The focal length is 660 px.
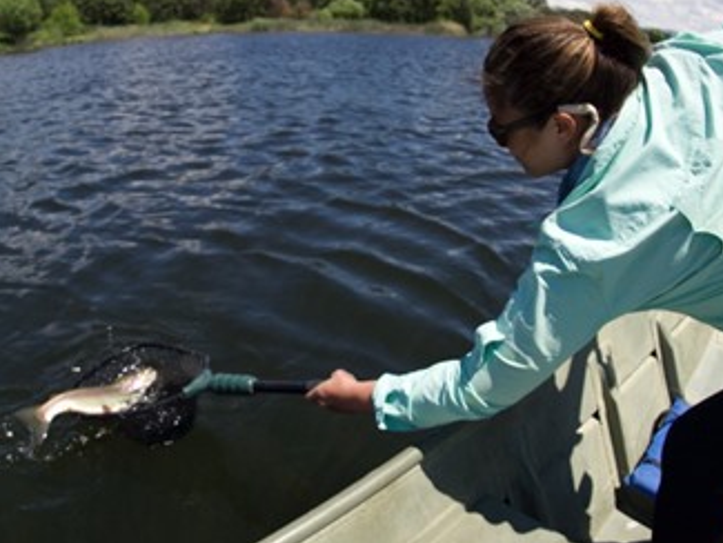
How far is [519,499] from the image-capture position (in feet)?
11.4

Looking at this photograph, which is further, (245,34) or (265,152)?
(245,34)

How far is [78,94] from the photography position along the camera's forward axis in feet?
80.7

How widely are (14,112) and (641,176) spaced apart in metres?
23.8

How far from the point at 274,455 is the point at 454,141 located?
477 inches

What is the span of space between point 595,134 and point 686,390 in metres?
3.54

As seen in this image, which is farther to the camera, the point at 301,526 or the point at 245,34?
the point at 245,34

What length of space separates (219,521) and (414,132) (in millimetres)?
13348

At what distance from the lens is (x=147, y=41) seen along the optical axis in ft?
204

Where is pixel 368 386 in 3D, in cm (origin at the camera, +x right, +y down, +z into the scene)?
(1, 44, 264)

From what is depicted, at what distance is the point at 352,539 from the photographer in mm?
2763

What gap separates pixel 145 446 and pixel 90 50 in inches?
2234

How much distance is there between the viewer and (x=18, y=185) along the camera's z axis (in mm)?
11872

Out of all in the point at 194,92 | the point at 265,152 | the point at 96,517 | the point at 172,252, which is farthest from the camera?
the point at 194,92

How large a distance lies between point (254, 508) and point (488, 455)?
83.2 inches

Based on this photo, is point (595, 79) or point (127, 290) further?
point (127, 290)

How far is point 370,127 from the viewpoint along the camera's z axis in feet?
55.3

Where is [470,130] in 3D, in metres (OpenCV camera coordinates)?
(2.81, -3.78, 17.62)

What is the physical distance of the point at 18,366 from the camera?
19.9 feet

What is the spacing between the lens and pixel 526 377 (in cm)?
219

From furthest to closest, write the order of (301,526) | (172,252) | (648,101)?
(172,252)
(301,526)
(648,101)

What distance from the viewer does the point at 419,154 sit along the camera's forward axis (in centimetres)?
1426

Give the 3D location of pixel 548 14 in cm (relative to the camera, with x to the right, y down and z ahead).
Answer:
(59, -83, 215)
